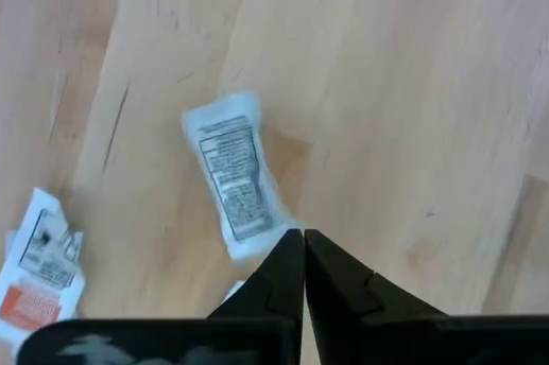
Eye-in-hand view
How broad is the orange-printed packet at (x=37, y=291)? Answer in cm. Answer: 3.3
